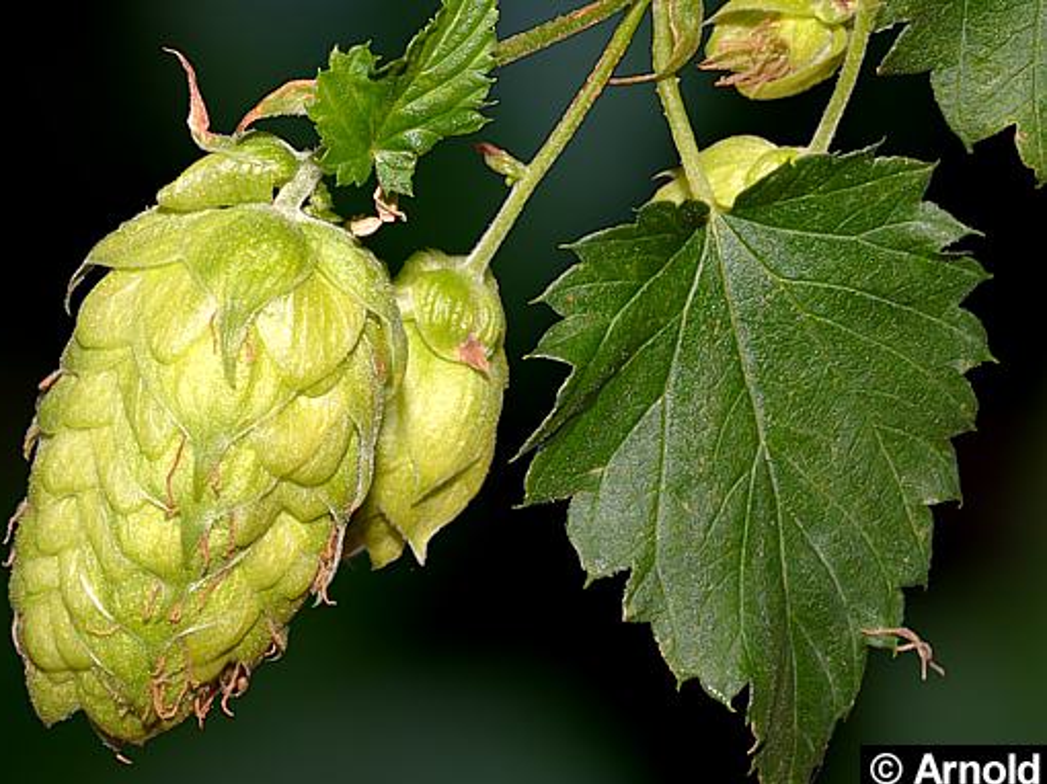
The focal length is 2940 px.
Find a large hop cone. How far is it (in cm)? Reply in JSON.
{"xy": [200, 444], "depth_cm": 17.7}
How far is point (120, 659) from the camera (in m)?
0.183
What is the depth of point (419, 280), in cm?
19.6
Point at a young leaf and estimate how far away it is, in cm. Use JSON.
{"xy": [768, 429], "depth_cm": 20.6}
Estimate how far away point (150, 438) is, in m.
0.178
